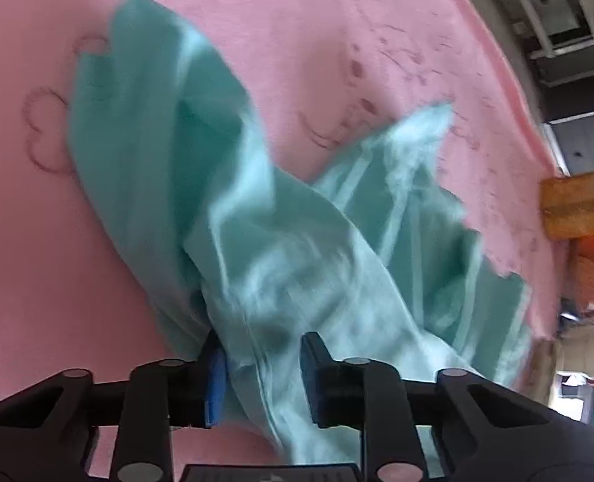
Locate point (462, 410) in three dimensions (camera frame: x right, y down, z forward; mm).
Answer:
(32, 33, 78)

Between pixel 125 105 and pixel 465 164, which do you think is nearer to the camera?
pixel 125 105

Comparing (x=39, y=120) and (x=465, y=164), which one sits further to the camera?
(x=465, y=164)

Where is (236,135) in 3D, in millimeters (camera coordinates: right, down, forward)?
(-22, -40, 163)

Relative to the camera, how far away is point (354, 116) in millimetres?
290

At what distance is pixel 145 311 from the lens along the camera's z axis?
0.174 metres

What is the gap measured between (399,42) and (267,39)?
16.3cm

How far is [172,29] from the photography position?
16.0 centimetres

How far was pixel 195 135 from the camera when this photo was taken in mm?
164

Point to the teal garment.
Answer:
(270, 237)

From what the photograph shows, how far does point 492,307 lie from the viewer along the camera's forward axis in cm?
36.5

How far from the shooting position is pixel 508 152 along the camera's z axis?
509 millimetres

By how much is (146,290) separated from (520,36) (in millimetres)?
2637

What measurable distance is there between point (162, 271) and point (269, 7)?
0.607 feet

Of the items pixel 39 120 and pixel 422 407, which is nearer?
pixel 422 407

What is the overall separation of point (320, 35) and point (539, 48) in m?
2.429

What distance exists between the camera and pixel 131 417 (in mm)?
74

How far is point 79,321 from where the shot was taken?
15.5 cm
